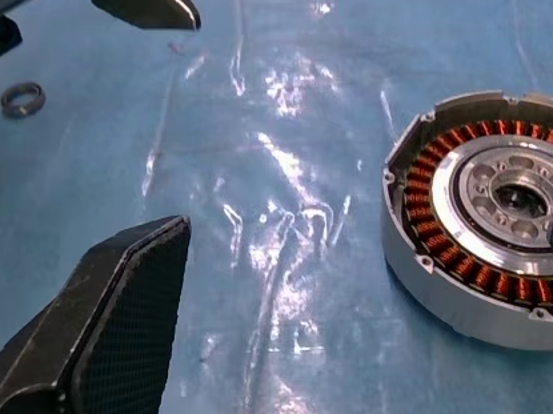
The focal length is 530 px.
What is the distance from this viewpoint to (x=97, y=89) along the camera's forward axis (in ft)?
0.867

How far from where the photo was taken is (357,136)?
229 mm

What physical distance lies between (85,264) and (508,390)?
0.446 ft

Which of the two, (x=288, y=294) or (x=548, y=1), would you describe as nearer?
(x=288, y=294)

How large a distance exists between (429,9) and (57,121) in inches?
7.92

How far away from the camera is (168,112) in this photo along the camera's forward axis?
249 mm

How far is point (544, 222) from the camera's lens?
162 millimetres

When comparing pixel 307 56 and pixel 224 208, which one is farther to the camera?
pixel 307 56

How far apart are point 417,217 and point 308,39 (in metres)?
0.144

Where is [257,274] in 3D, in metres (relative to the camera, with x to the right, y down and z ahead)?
(-0.006, 0.024, 0.192)

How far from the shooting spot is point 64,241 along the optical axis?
20.9cm

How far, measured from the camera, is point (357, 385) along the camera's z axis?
165 mm

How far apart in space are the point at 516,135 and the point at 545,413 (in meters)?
0.095

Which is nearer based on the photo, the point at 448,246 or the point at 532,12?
the point at 448,246

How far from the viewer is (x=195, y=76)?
0.865 ft

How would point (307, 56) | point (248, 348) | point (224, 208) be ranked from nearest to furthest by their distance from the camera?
point (248, 348) < point (224, 208) < point (307, 56)

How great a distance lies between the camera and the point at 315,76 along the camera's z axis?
256 mm

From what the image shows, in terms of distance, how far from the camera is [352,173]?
0.708 feet

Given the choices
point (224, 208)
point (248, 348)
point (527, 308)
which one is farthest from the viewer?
point (224, 208)

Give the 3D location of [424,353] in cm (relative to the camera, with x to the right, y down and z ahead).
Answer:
(4.8, 4.7, 16.8)

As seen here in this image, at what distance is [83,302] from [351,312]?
12.3 cm

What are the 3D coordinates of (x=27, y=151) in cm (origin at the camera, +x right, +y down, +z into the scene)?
(-11.2, -2.5, 24.3)

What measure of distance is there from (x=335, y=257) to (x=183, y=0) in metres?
0.101
